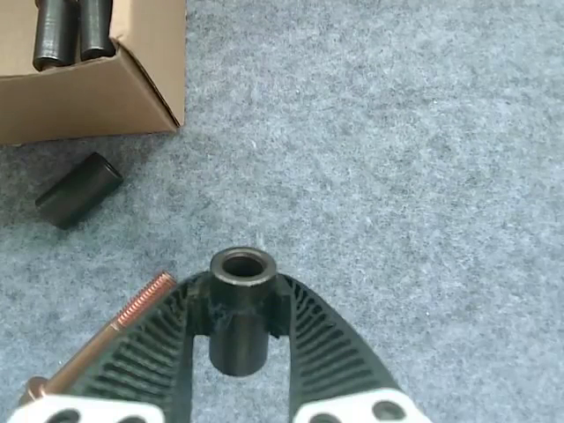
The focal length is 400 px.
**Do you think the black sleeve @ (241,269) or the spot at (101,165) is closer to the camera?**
black sleeve @ (241,269)

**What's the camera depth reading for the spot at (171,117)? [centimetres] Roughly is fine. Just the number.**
18

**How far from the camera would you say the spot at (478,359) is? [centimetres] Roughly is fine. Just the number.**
16

